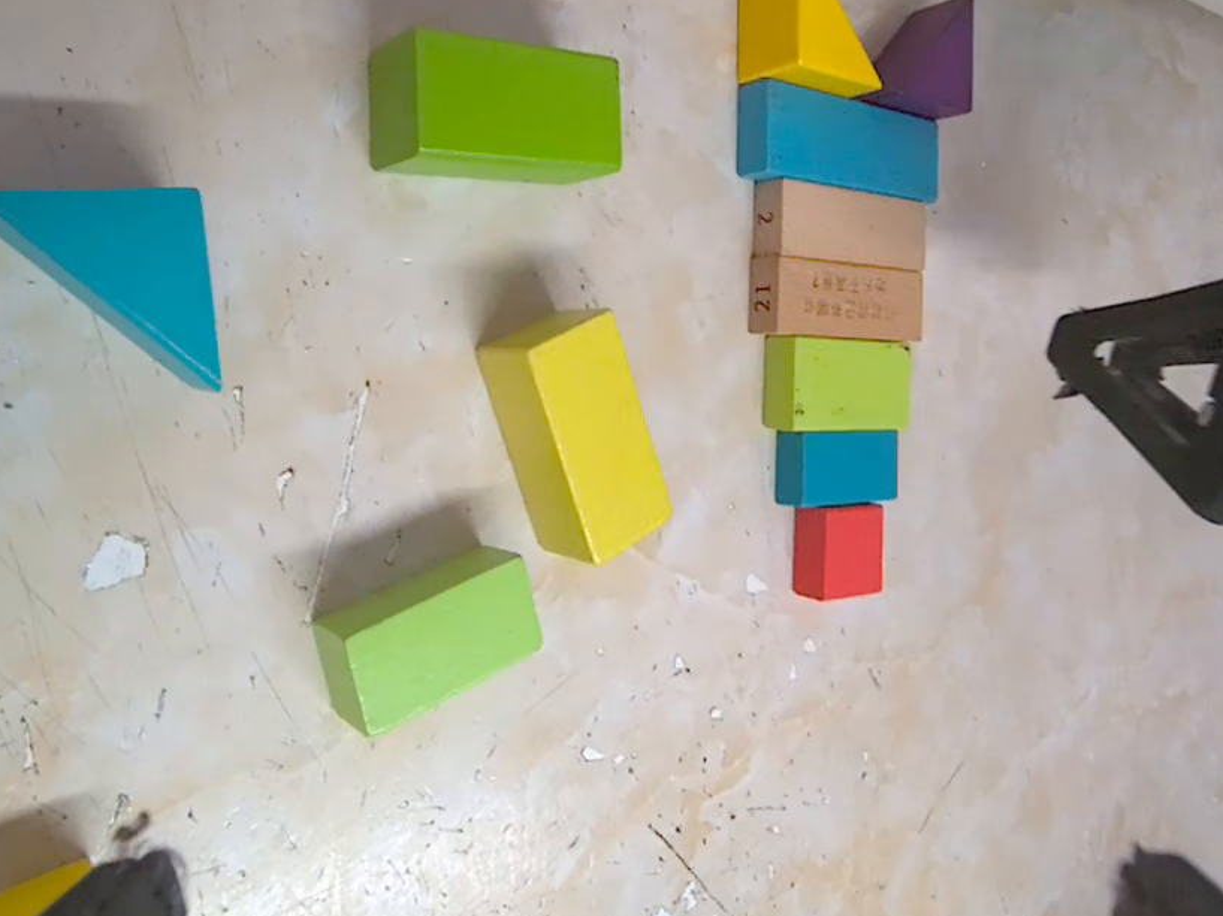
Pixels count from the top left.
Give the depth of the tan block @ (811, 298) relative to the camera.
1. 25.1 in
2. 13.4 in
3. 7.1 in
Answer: 2. 13.4 in
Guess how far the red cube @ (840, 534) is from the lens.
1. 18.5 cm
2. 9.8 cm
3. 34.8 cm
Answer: 3. 34.8 cm
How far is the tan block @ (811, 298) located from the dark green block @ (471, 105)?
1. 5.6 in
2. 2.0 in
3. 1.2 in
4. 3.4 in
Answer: 1. 5.6 in
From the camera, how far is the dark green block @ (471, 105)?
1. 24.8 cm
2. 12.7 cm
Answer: 1. 24.8 cm
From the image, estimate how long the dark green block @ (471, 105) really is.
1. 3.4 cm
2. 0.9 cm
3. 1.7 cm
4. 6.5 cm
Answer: 4. 6.5 cm
